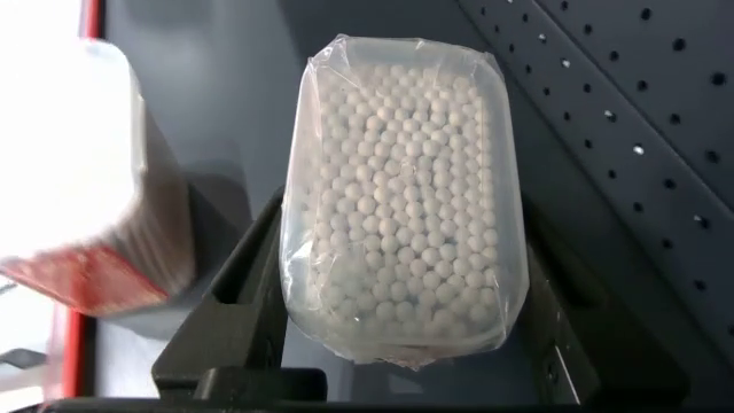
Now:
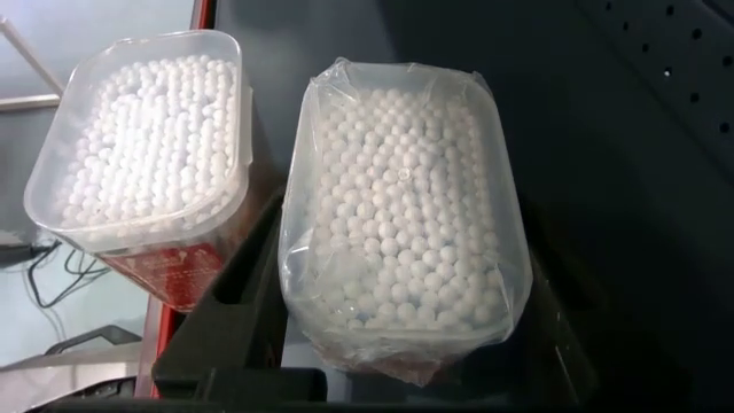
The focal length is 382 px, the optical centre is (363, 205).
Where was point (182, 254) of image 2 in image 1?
[81, 257]
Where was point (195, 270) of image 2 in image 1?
[98, 272]
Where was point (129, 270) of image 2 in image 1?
[26, 278]
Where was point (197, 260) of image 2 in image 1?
[99, 263]
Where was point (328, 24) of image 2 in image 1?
[230, 24]
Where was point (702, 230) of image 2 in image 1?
[548, 199]
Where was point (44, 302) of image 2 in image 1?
out of view
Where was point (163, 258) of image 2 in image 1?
[61, 263]
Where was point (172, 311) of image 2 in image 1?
[81, 316]
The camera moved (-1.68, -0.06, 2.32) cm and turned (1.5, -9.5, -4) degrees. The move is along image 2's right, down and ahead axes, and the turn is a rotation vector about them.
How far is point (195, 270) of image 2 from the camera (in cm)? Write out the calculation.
Match in image 1: (98, 272)
Lens distortion: small
With the camera's turn undone = (98, 272) rotated by (-1.5, 9.5, 4) degrees = (178, 261)
Disparity in x = 178 - 195 = -17 px
Pixels from centre = 178 - 363 = -185 px
Depth = (focal length * move right - pixels from centre * move ahead) / disparity = (382 * (-1.68) - (-185) * 2.32) / (-17) = (-641.76 - (-429.2)) / (-17) = -212.56 / (-17) = 12.5 cm
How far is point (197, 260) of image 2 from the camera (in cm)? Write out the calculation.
Match in image 1: (99, 263)
Lens distortion: small
With the camera's turn undone = (99, 263) rotated by (-1.5, 9.5, 4) degrees = (180, 253)
Disparity in x = 180 - 197 = -17 px
Pixels from centre = 180 - 363 = -183 px
Depth = (focal length * move right - pixels from centre * move ahead) / disparity = (382 * (-1.68) - (-183) * 2.32) / (-17) = (-641.76 - (-424.56)) / (-17) = -217.2 / (-17) = 12.8 cm
